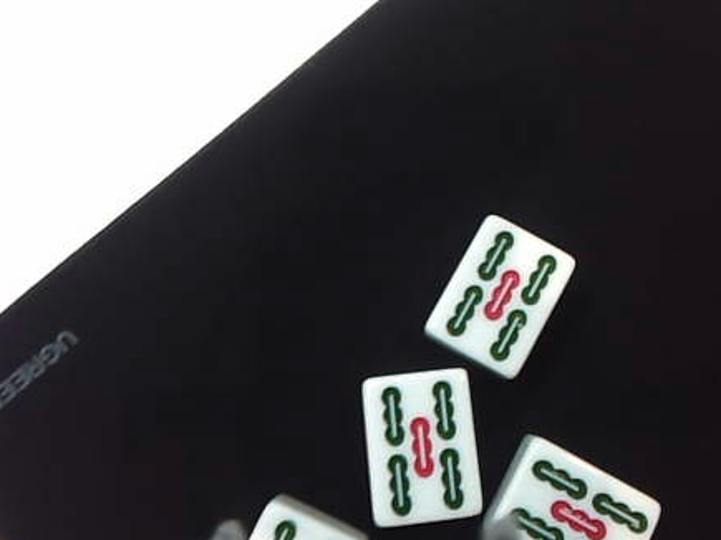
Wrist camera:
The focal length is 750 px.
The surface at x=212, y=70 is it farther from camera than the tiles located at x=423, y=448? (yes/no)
yes
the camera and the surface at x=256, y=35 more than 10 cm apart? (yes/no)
yes
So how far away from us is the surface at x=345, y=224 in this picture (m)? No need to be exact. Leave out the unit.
0.27
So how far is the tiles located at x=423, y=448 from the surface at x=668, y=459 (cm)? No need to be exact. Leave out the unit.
9
